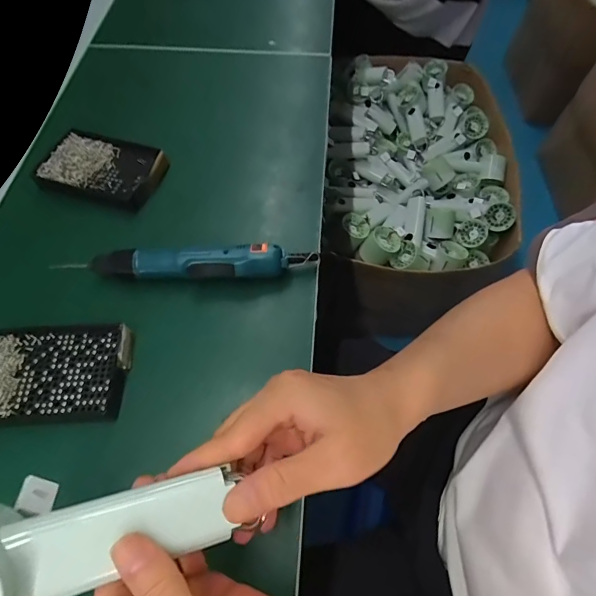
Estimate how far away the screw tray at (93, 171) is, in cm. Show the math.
Edge pixels: (46, 156), (158, 186)
Actual span parallel to the image plane ≈ 14.3 cm
Apparent span = √((158 − 46)² + (186 − 156)²) = 116 px
Focal length ≈ 390 px
Depth = focal length × actual span ÷ apparent span = 390 × 14.3 ÷ 116 = 48.1 cm
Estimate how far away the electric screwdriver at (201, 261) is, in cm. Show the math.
Edge pixels: (50, 266), (319, 259)
Actual span parallel to the image plane ≈ 28.4 cm
Apparent span = √((319 − 50)² + (266 − 259)²) = 269 px
Depth = focal length × actual span ÷ apparent span = 390 × 28.4 ÷ 269 = 41.2 cm
